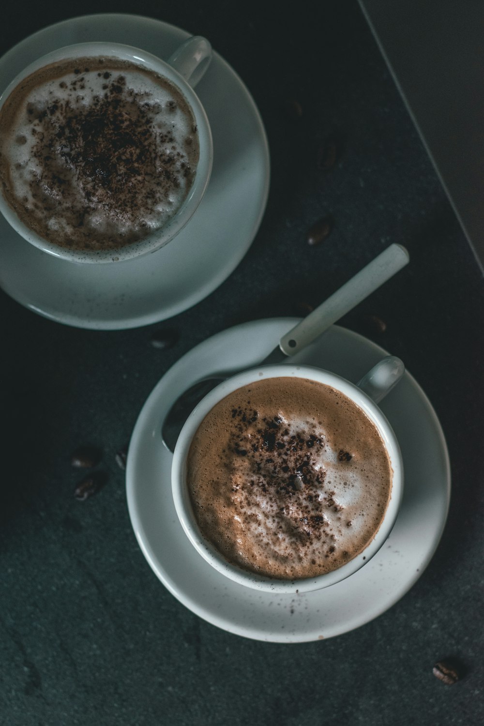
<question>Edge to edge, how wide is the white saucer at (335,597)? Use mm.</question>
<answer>Approximately 148 millimeters.</answer>
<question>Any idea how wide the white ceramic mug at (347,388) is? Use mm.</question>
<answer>Approximately 97 millimeters.</answer>
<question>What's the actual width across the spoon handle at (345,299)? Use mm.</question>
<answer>Approximately 10 millimeters.</answer>
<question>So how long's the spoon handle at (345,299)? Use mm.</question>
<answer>Approximately 73 millimeters.</answer>
